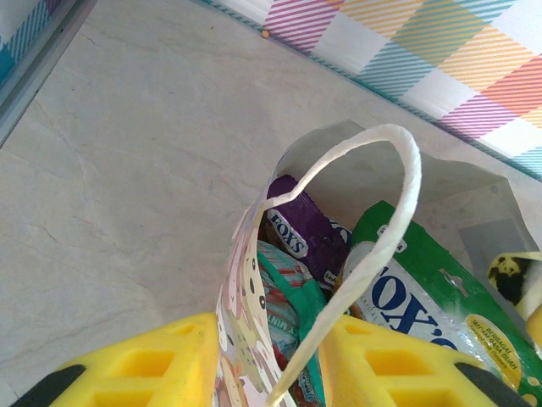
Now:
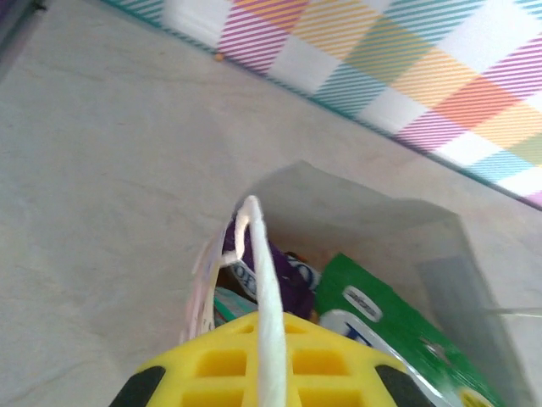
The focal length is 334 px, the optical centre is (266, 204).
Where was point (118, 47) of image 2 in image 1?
[171, 21]
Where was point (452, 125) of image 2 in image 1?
[501, 110]
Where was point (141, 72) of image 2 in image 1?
[191, 45]
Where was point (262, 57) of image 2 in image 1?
[308, 34]
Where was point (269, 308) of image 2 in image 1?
moved
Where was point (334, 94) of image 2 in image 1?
[379, 75]
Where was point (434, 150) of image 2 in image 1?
[480, 138]
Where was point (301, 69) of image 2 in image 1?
[347, 48]
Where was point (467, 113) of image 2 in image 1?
[519, 97]
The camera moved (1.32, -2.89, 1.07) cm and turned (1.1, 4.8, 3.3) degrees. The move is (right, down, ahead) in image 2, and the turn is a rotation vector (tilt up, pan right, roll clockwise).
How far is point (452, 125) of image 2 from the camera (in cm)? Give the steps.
Same point in image 1: (501, 110)
Lens distortion: small
Corrected for the turn = (501, 110) rotated by (-1.1, -4.8, -3.3) degrees = (455, 110)
Disparity in y = 110 - 125 = -15 px
Pixels from centre = 110 - 204 = -94 px
Depth = (focal length * move down - pixels from centre * move ahead) / disparity = (334 * (-2.89) - (-94) * 1.07) / (-15) = (-965.26 - (-100.58)) / (-15) = -864.68 / (-15) = 57.6 cm
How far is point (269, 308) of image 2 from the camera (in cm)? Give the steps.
Same point in image 1: it moved, so can't triangulate
Depth: about 7.9 cm
